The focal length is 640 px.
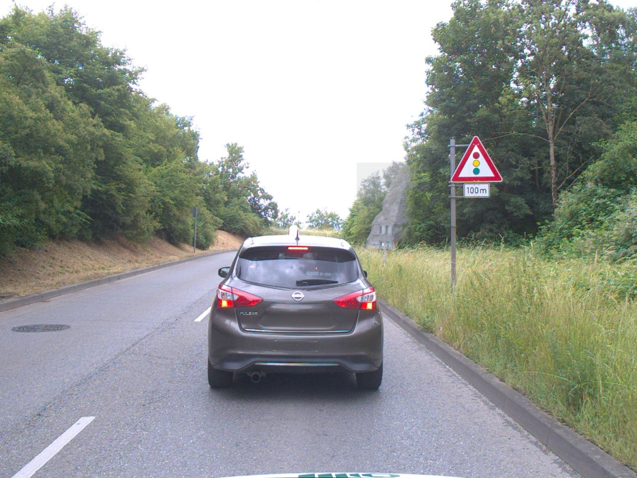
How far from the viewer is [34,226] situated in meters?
17.7

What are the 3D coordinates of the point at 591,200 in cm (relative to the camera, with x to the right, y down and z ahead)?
(942, -127, 2219)

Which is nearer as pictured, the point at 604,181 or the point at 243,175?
the point at 604,181

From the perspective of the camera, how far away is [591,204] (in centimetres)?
2207

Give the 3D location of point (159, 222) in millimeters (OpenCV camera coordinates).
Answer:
(-8594, -832, 34741)

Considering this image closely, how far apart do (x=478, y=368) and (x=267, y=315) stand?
8.16 ft

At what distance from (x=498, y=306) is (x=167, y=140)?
111 ft

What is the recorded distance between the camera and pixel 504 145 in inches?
1171

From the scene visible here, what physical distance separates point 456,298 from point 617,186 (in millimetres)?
18276

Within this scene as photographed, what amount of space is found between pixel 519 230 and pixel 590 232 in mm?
14908

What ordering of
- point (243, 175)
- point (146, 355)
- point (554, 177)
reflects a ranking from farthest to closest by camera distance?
point (243, 175)
point (554, 177)
point (146, 355)

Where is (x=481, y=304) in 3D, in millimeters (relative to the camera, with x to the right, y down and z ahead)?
(2011, 766, 7933)

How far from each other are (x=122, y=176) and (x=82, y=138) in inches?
397

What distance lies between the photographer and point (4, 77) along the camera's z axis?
16671 mm

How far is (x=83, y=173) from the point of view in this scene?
1715 cm

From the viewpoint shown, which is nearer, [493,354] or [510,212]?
[493,354]

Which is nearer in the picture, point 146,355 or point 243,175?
point 146,355

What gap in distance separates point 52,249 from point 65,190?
15.3 ft

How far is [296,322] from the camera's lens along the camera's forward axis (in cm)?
602

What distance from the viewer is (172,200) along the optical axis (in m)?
33.6

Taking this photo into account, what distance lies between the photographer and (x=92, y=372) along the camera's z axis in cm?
714

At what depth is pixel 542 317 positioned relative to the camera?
623cm

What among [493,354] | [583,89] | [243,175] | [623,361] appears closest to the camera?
[623,361]
